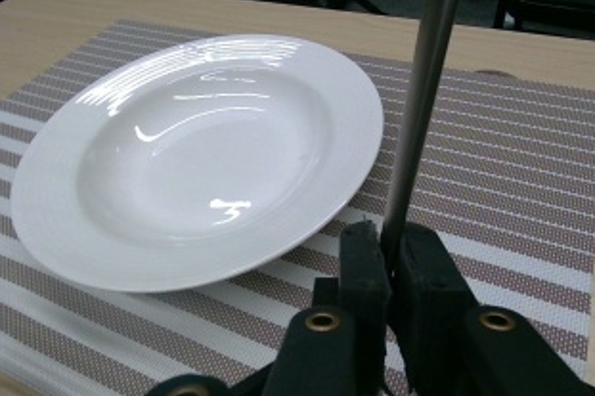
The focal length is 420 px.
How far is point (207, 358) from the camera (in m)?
0.19
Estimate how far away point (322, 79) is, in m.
0.27
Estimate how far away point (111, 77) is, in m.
0.28
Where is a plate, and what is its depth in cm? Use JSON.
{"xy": [198, 163], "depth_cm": 26.5}
